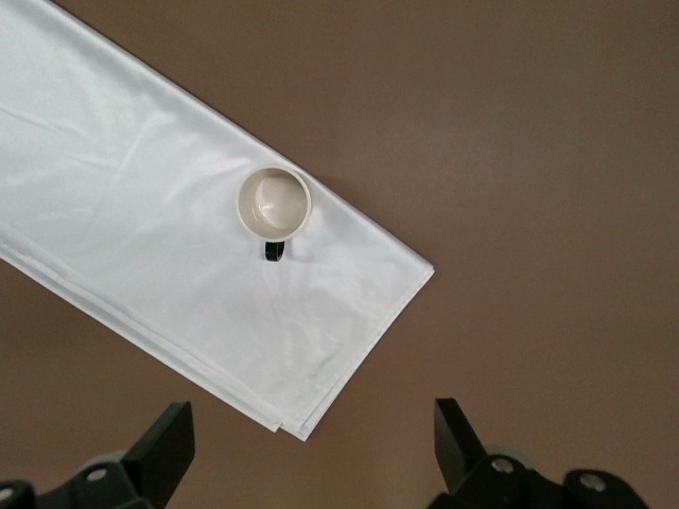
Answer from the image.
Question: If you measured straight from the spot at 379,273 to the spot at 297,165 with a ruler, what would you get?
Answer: 0.193 metres

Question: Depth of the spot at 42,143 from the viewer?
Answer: 0.587 metres

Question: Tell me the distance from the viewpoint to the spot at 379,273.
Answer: 0.598 metres

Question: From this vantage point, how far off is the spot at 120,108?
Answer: 0.576 metres

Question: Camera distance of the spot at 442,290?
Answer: 0.602 metres

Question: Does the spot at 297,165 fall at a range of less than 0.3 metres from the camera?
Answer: no

